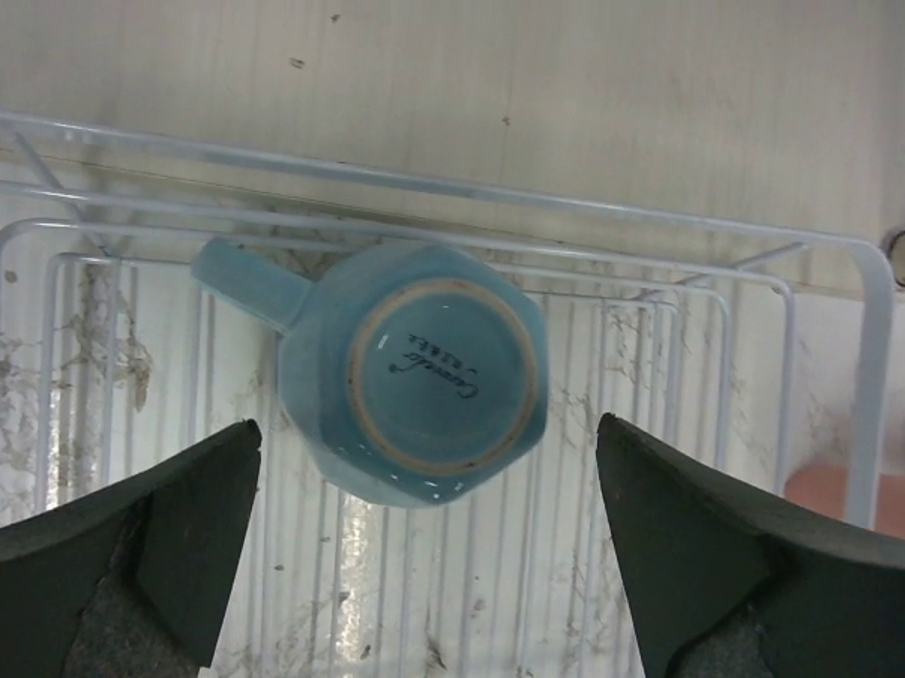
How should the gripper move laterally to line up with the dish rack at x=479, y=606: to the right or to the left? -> right
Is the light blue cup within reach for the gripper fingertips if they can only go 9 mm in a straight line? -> No
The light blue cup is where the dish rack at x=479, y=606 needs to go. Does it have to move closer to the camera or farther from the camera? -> closer
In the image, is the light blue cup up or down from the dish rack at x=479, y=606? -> up
